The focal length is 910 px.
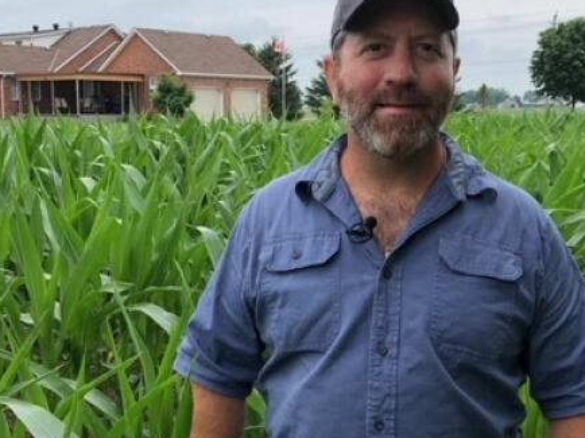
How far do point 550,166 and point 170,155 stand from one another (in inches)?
64.2

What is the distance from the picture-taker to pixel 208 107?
3986 cm

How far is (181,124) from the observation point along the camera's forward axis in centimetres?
506

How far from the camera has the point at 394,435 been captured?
126 centimetres

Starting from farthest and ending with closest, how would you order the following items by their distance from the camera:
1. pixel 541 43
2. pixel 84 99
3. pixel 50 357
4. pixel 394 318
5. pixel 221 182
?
pixel 541 43
pixel 84 99
pixel 221 182
pixel 50 357
pixel 394 318

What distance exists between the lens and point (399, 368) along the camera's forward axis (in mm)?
1267

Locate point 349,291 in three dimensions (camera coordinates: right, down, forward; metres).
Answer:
(0.08, 0.10, 1.30)

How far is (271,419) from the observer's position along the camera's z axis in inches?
54.5

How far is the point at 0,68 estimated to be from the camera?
41482 mm

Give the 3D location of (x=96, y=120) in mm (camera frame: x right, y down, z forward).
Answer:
(-1212, -608, 5613)

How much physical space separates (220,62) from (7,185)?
40091mm

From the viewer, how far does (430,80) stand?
1.30 meters

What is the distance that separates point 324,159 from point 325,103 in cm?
676

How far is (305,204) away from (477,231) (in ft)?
0.86

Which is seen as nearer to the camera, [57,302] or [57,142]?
[57,302]

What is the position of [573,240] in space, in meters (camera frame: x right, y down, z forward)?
(0.81, 0.06, 2.61)

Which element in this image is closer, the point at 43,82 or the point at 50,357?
the point at 50,357

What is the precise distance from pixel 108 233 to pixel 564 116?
26.8ft

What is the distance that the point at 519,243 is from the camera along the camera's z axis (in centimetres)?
130

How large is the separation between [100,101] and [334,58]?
40.3 metres

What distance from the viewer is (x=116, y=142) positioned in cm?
458

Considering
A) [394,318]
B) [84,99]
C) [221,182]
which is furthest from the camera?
[84,99]

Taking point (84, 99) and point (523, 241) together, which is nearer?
point (523, 241)
